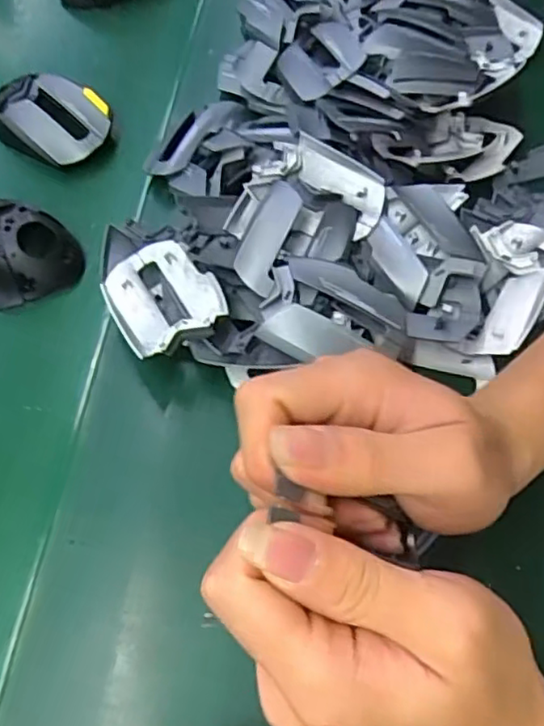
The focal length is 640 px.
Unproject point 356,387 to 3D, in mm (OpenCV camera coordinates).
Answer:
(28, 8, 216)

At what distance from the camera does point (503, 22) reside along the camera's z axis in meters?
0.51

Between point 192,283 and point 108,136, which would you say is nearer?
point 192,283

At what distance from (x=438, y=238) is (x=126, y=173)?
9.18 inches

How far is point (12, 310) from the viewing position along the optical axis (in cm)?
41.7

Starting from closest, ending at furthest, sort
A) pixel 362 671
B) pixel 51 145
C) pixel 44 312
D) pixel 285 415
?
pixel 362 671 → pixel 285 415 → pixel 44 312 → pixel 51 145

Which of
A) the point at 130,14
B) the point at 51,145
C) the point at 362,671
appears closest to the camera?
the point at 362,671

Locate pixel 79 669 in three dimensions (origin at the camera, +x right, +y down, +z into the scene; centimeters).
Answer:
(-9.2, 14.6, 30.7)

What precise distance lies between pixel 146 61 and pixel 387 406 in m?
0.53

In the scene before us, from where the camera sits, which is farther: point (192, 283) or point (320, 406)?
point (192, 283)

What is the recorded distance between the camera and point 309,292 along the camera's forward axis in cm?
36.6

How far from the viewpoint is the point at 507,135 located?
453mm

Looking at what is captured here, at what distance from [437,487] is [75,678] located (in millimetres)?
207

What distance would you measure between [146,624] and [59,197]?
0.30 metres

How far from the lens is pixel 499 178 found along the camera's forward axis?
0.44 meters

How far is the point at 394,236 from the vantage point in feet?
1.25

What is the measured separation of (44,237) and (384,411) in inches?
11.52

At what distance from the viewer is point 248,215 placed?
1.290 feet

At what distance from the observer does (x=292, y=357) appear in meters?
0.35

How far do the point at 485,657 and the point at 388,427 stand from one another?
0.07 m

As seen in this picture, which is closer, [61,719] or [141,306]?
[61,719]

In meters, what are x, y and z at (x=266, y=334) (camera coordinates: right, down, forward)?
(-0.003, -0.016, 0.352)

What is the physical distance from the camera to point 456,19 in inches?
19.00
